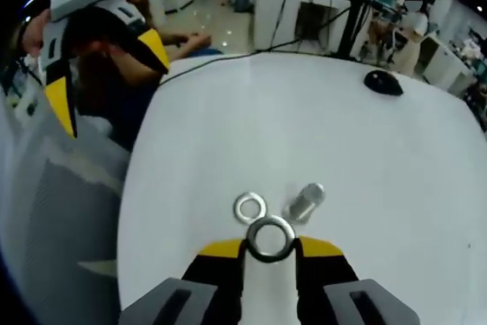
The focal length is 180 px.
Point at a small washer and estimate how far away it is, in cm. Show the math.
Location: (249, 195)
Endpoints: (234, 215), (263, 199)
Size in pixels = √((263 - 234)² + (215 - 199)²) = 33 px
Physical size ≈ 3.7 cm
Depth = focal length · physical size / size in pixels = 180 · 3.7 / 33 = 20.2 cm
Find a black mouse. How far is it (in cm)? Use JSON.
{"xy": [380, 81], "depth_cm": 30.6}
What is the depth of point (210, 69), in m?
0.322
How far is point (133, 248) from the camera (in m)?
0.159
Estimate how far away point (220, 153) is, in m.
0.230
